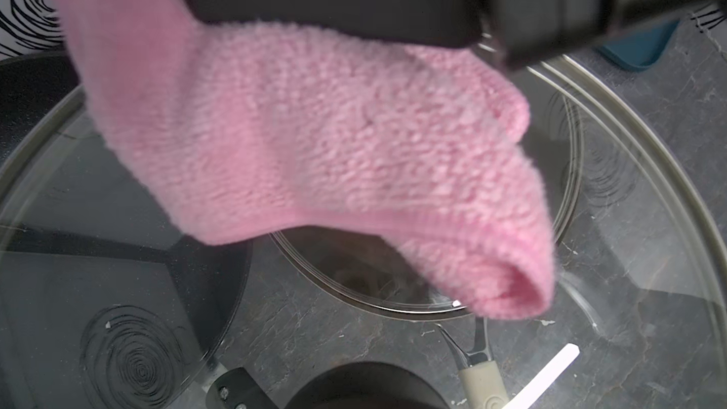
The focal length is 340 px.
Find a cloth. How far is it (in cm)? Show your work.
Location: (337, 148)
Endpoints: (72, 57), (549, 219)
Span in pixels = √((549 − 72)² + (219 − 57)²) = 504 px
Real span ≈ 11.7 cm
Distance = focal length × real span ÷ span in pixels = 340 × 11.7 ÷ 504 = 7.9 cm
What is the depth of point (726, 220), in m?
0.424
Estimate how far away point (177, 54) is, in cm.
8.5
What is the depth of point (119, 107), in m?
0.083
